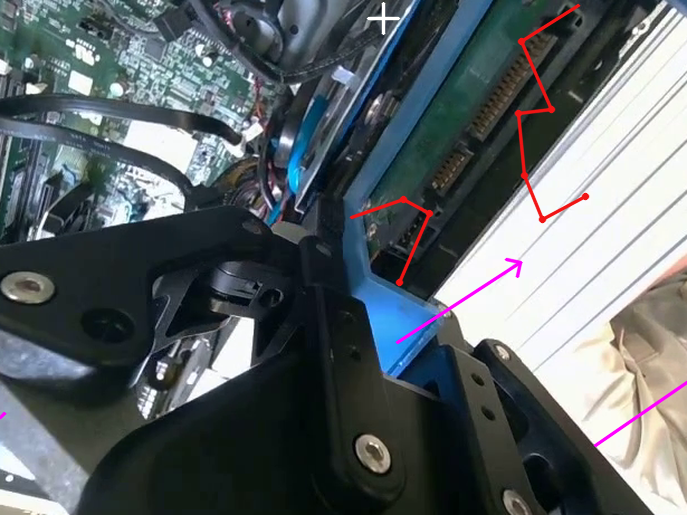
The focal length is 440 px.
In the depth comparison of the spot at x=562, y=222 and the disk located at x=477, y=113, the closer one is the disk located at x=477, y=113.
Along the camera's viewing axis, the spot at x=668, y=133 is 340 millimeters out.
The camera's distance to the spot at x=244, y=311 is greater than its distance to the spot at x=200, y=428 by 43 millimeters.
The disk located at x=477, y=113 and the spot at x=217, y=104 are 229 millimeters apart.
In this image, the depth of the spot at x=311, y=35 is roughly 293 millimeters.
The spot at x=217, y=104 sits 302 millimeters from the camera.
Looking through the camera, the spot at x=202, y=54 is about 285 millimeters away.
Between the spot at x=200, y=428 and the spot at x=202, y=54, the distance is 281 millimeters.
